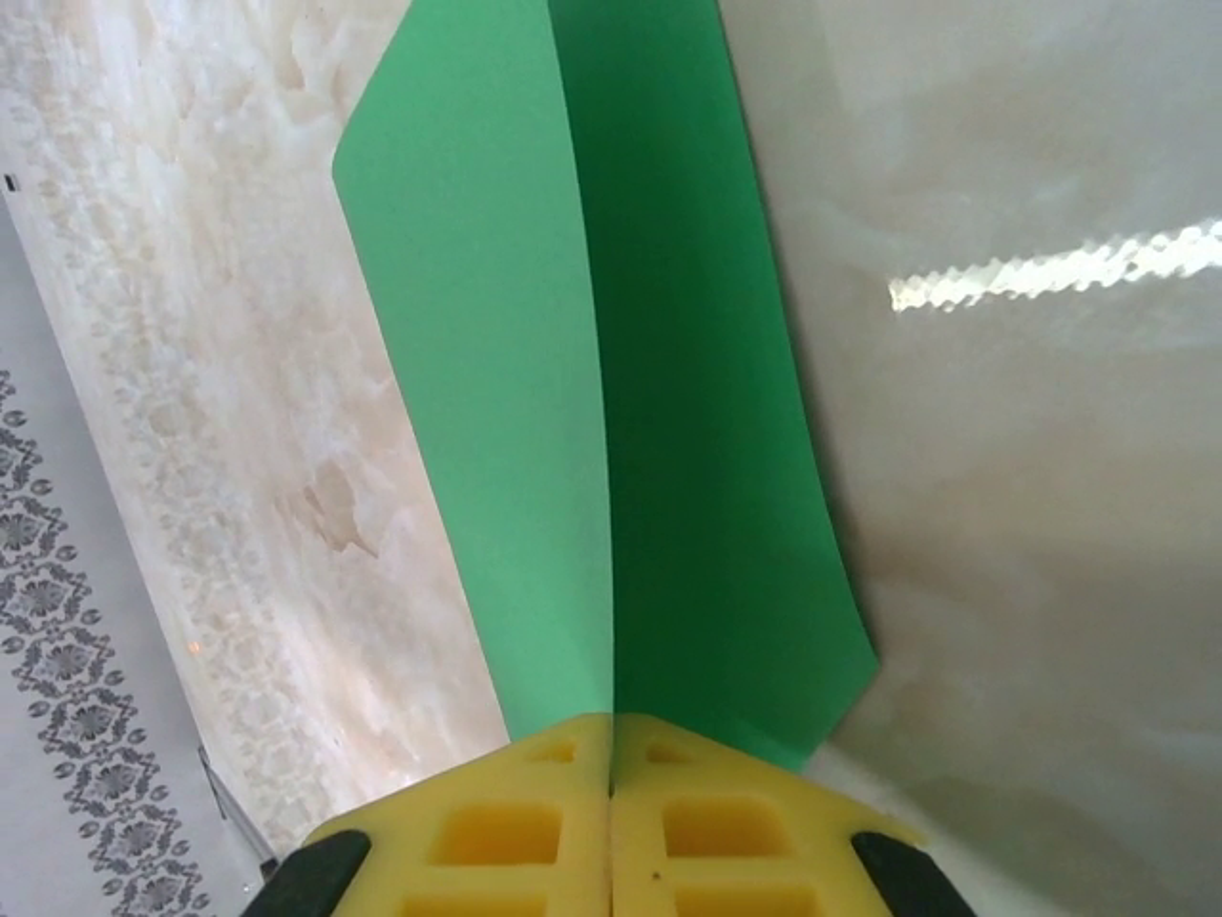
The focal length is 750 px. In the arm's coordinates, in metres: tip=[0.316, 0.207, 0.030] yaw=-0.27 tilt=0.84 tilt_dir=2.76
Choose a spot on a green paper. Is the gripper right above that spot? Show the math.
Green paper: pixel (455, 180)
Where the gripper would land: (675, 712)
Error right in the picture ≈ -0.054 m
Error up in the picture ≈ 0.066 m
Picture right, in the arm's axes = (cos(yaw), sin(yaw)) = (cos(-0.27), sin(-0.27)) = (0.964, -0.267)
Picture up, in the arm's axes = (-sin(yaw), cos(yaw)) = (0.267, 0.964)
Move = error right × picture right + error up × picture up = -0.054 × (0.964, -0.267) + 0.066 × (0.267, 0.964) = (-0.034, 0.078) m
Target = tip + move = (0.316, 0.207) + (-0.034, 0.078) = (0.282, 0.285) m
Distance to move = √((-0.034)² + 0.078²) = 0.085 m
Lined up (within 0.02 m)? 0.085 ≥ 0.02, so no
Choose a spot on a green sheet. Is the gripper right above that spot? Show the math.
Green sheet: pixel (680, 497)
Where the gripper would land: (675, 712)
Error right in the picture ≈ -0.003 m
Error up in the picture ≈ 0.029 m
Picture right, in the arm's axes = (cos(yaw), sin(yaw)) = (cos(-0.27), sin(-0.27)) = (0.964, -0.267)
Picture up, in the arm's axes = (-sin(yaw), cos(yaw)) = (0.267, 0.964)
Move = error right × picture right + error up × picture up = -0.003 × (0.964, -0.267) + 0.029 × (0.267, 0.964) = (0.005, 0.029) m
Target = tip + move = (0.316, 0.207) + (0.005, 0.029) = (0.321, 0.236) m
Distance to move = √(0.005² + 0.029²) = 0.029 m
Lined up (within 0.02 m)? 0.029 ≥ 0.02, so no
